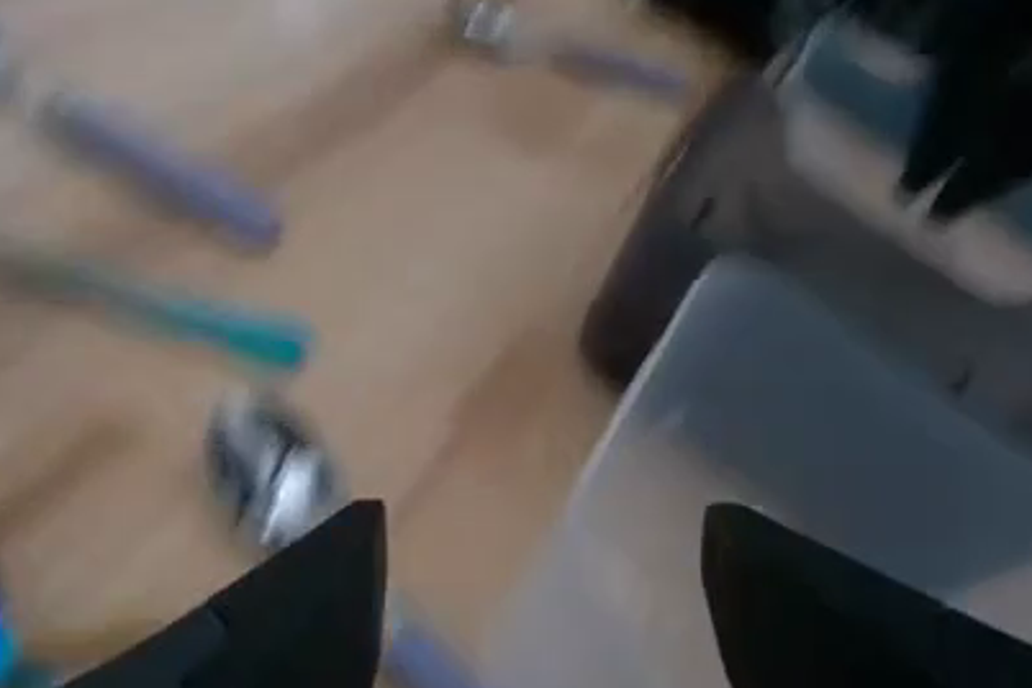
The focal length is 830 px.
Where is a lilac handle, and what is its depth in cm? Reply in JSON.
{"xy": [91, 127], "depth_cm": 29.7}
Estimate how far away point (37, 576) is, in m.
0.207
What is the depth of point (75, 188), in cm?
28.6
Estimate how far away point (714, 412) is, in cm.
29.4
